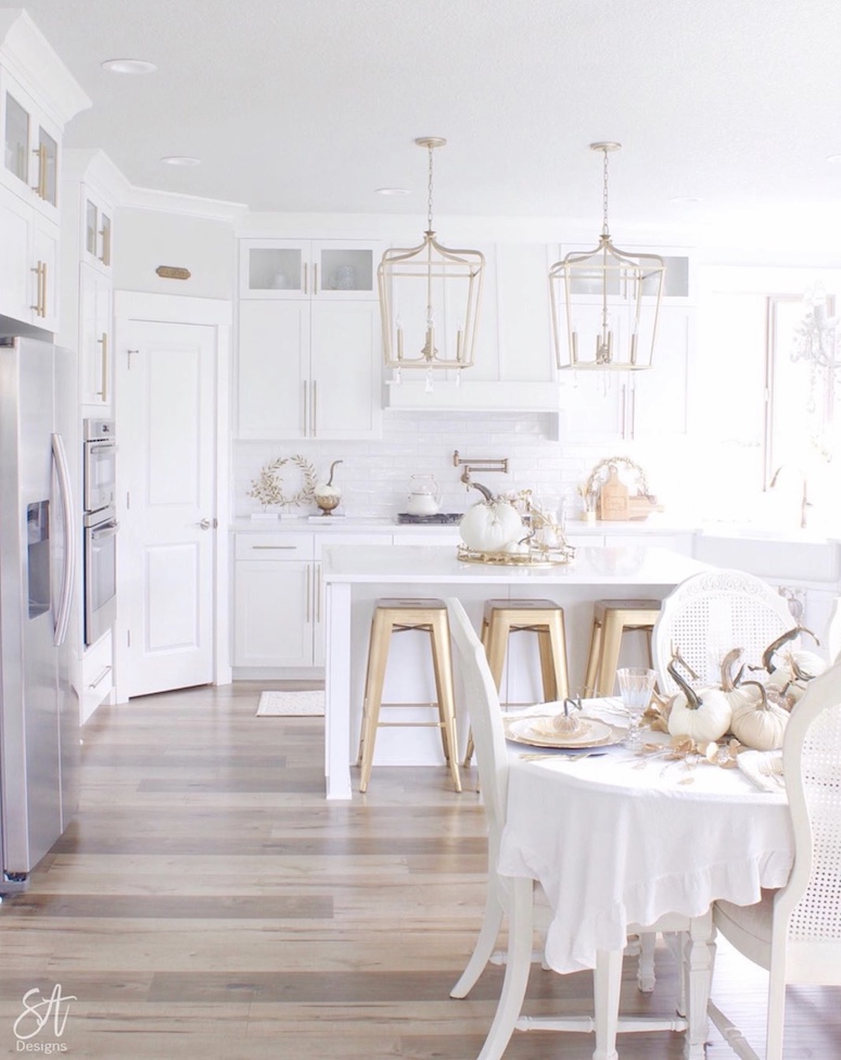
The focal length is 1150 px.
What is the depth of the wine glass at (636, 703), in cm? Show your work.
Endpoints: (636, 668), (636, 747)
True size ~ 18.4 cm
Size in pixels = 747 - 668 = 79 px
Distance from the camera = focal length * true size / size in pixels = 1150 * 18.4 / 79 = 267.8 cm
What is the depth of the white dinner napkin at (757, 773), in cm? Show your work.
Endpoints: (737, 767), (783, 767)
True size ~ 9.2 cm
Size in pixels = 783 - 737 = 46 px
Distance from the camera = focal length * true size / size in pixels = 1150 * 9.2 / 46 = 230.0 cm
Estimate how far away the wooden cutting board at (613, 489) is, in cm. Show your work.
Endpoints: (613, 464), (612, 521)
True size ~ 34.6 cm
Size in pixels = sqrt((613 - 612)**2 + (521 - 464)**2) = 57 px
Distance from the camera = focal length * true size / size in pixels = 1150 * 34.6 / 57 = 698.1 cm
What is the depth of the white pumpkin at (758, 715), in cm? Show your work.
Endpoints: (763, 685), (747, 749)
True size ~ 14.0 cm
Size in pixels = sqrt((763 - 747)**2 + (749 - 685)**2) = 66 px
Distance from the camera = focal length * true size / size in pixels = 1150 * 14.0 / 66 = 243.9 cm
